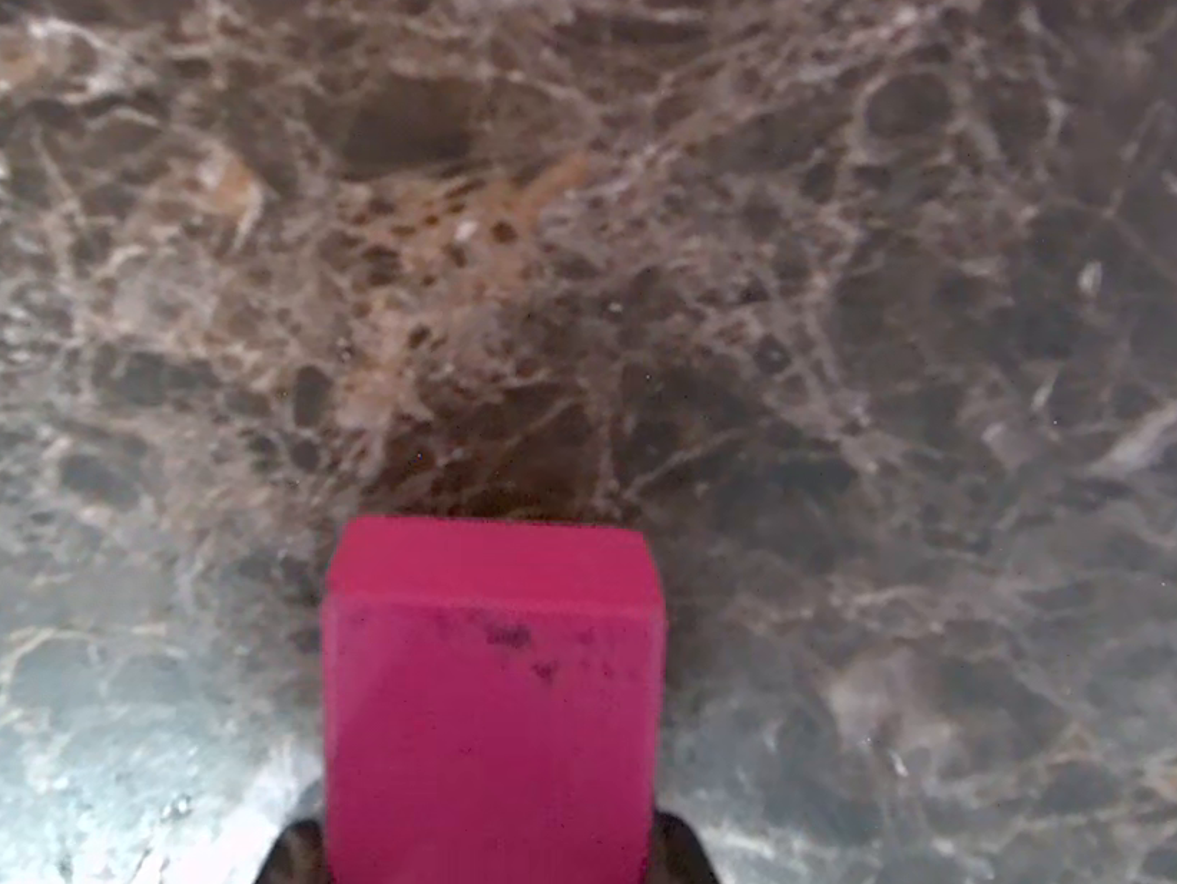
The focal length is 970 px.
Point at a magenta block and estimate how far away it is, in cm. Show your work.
Location: (487, 625)
Edge pixels: (325, 832), (650, 832)
Size in pixels = 650 - 325 = 325 px
Physical size ≈ 2.8 cm
Depth = focal length × physical size / size in pixels = 970 × 2.8 / 325 = 8.4 cm
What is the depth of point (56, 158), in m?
0.093
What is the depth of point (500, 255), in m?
0.095
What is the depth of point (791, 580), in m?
0.099
